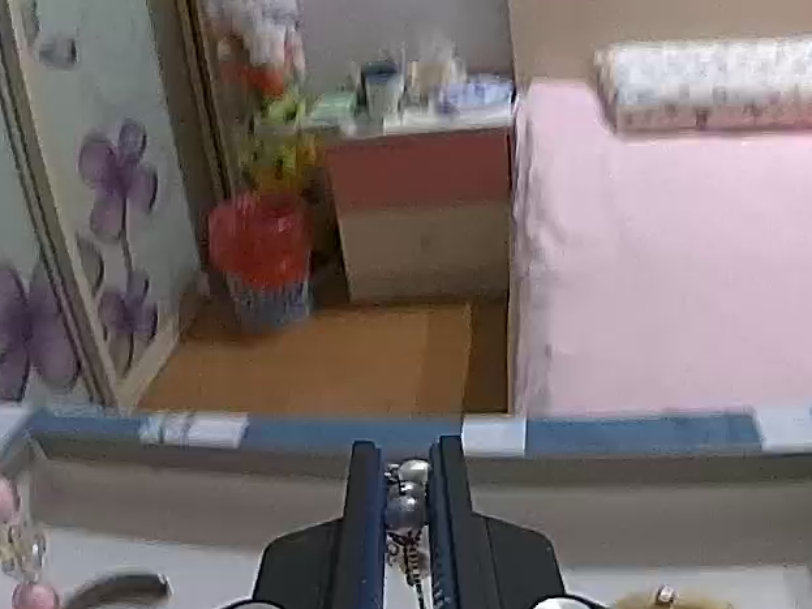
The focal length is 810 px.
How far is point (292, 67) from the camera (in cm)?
204.5
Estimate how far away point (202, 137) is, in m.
2.24
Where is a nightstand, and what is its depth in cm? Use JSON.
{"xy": [419, 189], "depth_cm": 192.8}
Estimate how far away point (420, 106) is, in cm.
197.7
